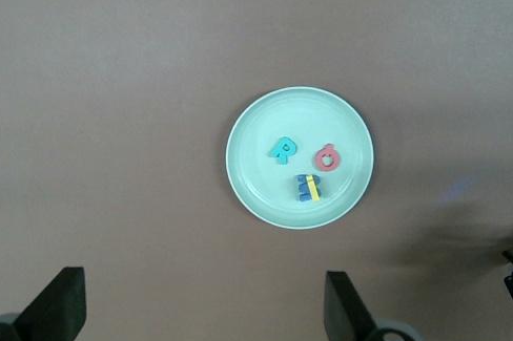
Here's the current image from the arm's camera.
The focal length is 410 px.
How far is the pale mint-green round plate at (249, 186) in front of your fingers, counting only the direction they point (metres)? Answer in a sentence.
The pale mint-green round plate at (249, 186) lies ahead of the gripper tips, along the gripper axis, by 0.419 metres.
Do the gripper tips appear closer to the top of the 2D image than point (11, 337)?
Yes.
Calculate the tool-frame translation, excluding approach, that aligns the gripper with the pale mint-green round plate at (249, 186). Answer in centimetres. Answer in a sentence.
The sideways and vertical offset from the gripper's axis to the pale mint-green round plate at (249, 186) is 3.6 centimetres to the right and 4.4 centimetres down.
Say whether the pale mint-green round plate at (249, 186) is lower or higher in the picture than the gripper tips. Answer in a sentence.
The pale mint-green round plate at (249, 186) is higher in the picture.
